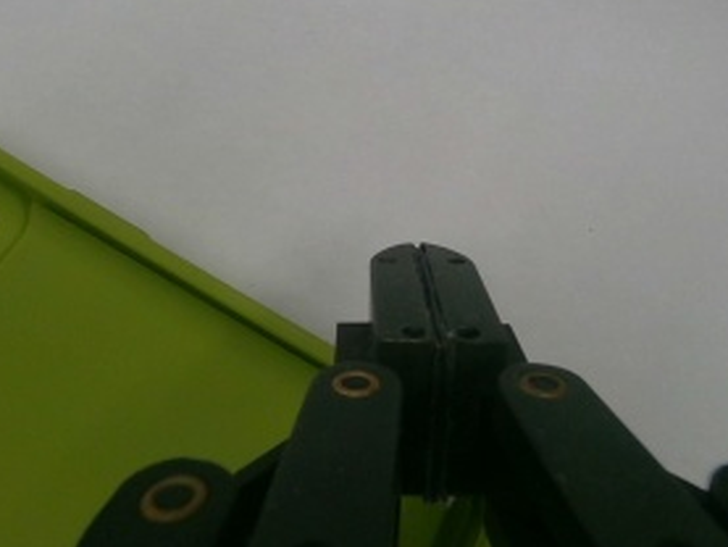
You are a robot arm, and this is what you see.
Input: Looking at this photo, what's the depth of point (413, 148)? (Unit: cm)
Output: Maybe 13.6 cm.
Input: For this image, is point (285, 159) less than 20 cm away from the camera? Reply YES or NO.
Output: YES.
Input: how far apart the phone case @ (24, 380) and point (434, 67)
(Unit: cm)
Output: 11.8 cm or so.
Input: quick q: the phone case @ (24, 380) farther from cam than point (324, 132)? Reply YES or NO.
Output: NO.
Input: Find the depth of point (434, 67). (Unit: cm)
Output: Roughly 14.5 cm from the viewpoint.
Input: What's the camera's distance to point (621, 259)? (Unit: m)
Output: The depth is 0.129 m.
